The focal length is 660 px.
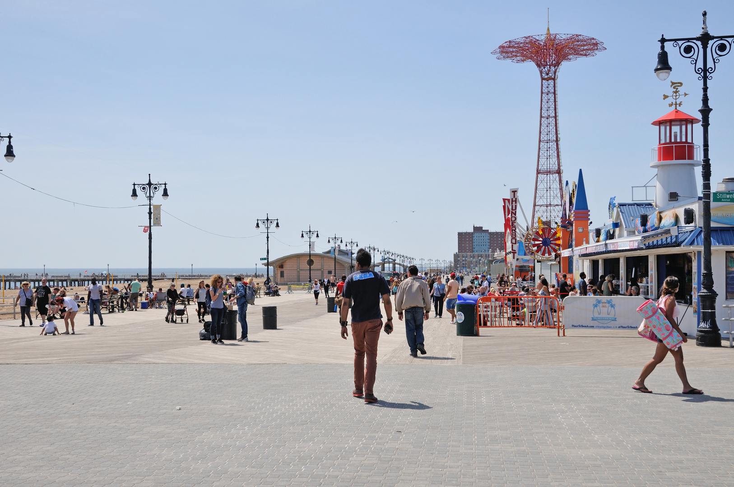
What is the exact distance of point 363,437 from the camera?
6562 mm

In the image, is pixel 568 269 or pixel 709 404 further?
pixel 568 269

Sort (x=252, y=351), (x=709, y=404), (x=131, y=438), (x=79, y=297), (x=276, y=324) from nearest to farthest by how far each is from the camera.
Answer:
(x=131, y=438), (x=709, y=404), (x=252, y=351), (x=276, y=324), (x=79, y=297)

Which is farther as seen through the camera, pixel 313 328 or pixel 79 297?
pixel 79 297

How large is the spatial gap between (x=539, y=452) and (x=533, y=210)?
60.4 m

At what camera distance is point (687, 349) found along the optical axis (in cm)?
1417

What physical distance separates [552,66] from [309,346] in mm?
53399

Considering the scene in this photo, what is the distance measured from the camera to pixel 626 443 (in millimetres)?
6285

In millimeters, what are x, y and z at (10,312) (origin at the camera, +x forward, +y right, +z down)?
(34938, -18946, 3660)

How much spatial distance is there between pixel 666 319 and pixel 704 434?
2.52 m

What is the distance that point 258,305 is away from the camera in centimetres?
3594

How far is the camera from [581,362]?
1198 cm

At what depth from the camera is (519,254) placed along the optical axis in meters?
53.2

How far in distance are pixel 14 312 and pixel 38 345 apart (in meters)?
11.3

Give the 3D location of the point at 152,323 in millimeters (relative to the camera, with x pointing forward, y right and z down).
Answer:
(23328, -7603, 2828)

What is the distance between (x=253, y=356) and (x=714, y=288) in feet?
37.8

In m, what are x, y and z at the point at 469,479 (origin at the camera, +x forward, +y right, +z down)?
(5.20, 0.81, 1.87)

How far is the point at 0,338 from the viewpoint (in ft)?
59.2

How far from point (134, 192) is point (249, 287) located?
1551 centimetres

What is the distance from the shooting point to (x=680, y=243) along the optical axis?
1655 centimetres

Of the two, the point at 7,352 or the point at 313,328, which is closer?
the point at 7,352

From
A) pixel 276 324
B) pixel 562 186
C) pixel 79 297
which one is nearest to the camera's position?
pixel 276 324

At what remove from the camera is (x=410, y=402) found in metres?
8.37
